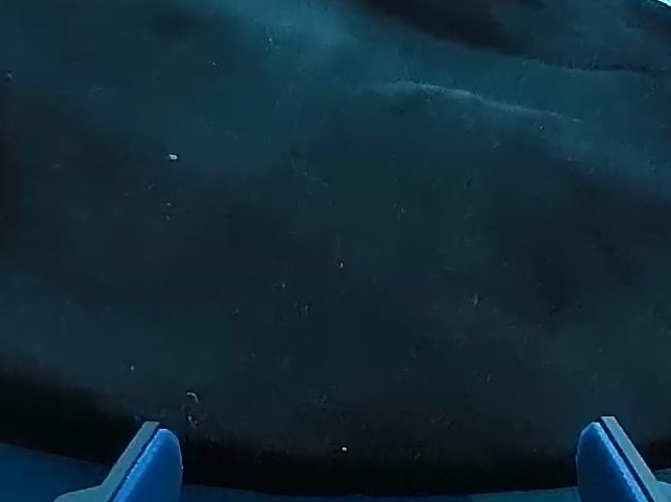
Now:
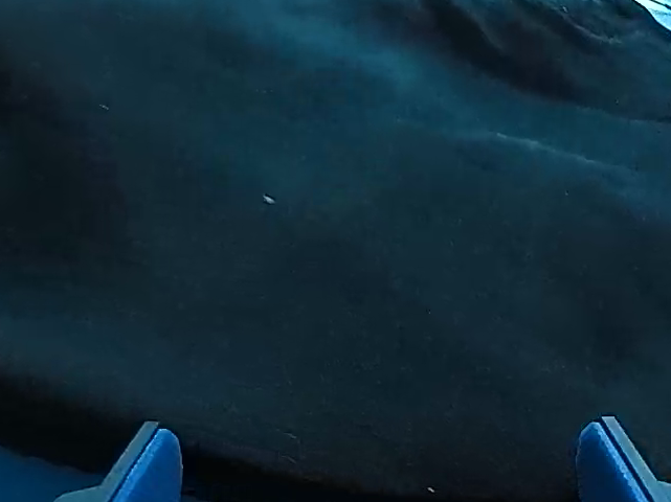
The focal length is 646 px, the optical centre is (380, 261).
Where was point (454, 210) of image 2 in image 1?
[372, 160]
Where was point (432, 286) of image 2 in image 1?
[346, 236]
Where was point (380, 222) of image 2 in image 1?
[290, 174]
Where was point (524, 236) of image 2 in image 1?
[450, 184]
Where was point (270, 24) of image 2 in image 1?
out of view
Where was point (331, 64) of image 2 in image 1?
[243, 21]
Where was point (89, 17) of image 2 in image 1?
out of view
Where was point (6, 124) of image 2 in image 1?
out of view
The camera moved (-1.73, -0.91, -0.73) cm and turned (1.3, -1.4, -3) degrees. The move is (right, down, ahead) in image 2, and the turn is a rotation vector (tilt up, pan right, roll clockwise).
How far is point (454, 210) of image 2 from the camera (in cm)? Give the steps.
In image 1: (372, 160)
Lens distortion: small
Without the rotation = (372, 160) rotated by (-1.3, 1.4, 3) degrees = (393, 175)
Disparity in x = 393 − 454 = -61 px
Pixels from centre = 393 − 380 = 13 px
Depth = (focal length × move right − pixels from centre × move ahead) / disparity = (646 × (-1.73) − 13 × (-0.73)) / (-61) = (-1117.58 − (-9.49)) / (-61) = -1108.09 / (-61) = 18.2 cm
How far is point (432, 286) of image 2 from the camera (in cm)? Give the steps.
In image 1: (346, 236)
Lens distortion: small
Without the rotation = (346, 236) rotated by (-1.3, 1.4, 3) degrees = (363, 249)
Disparity in x = 363 − 432 = -69 px
Pixels from centre = 363 − 380 = -17 px
Depth = (focal length × move right − pixels from centre × move ahead) / disparity = (646 × (-1.73) − (-17) × (-0.73)) / (-69) = (-1117.58 − 12.41) / (-69) = -1129.99 / (-69) = 16.4 cm
